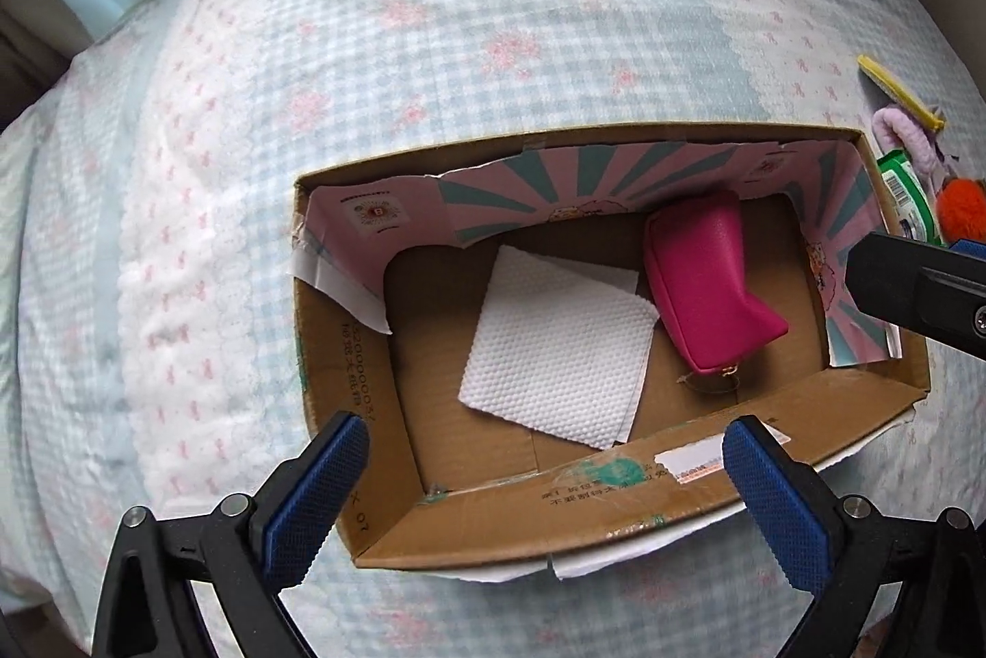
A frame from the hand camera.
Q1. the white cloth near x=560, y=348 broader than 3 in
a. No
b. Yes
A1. b. Yes

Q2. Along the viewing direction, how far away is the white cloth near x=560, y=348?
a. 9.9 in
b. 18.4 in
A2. a. 9.9 in

